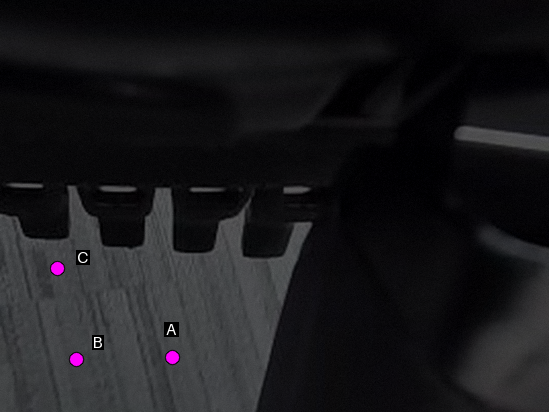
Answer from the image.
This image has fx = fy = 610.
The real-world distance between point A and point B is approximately 87 mm.
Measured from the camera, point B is 487 mm away.
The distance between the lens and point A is 525 mm.
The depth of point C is 513 mm.
